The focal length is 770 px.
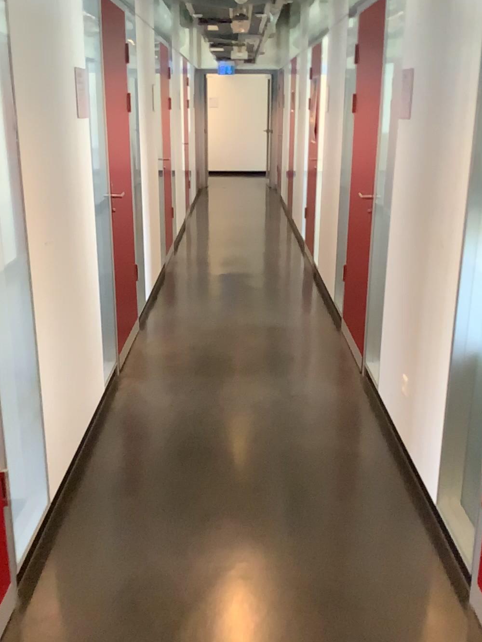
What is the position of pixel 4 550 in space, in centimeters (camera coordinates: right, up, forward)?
(-74, -72, 236)

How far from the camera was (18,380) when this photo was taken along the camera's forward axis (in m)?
2.58

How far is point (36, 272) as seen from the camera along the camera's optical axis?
9.15ft

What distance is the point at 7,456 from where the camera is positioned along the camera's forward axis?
246 centimetres

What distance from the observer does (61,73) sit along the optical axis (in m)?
3.22

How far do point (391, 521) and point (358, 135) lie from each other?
105 inches

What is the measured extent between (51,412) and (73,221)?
879mm

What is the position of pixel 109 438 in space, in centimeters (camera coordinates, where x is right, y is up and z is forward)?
(-65, -58, 377)

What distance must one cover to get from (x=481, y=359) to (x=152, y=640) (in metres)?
1.46

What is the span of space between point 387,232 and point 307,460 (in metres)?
1.24

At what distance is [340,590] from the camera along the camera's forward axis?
100 inches

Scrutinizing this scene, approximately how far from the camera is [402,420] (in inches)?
141

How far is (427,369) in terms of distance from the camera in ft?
10.5

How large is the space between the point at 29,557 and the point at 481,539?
1.51 meters

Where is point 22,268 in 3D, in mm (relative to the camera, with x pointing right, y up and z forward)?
(-742, 176, 2615)

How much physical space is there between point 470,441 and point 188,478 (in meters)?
1.23

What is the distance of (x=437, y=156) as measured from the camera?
3108 mm

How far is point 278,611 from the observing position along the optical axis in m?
2.43
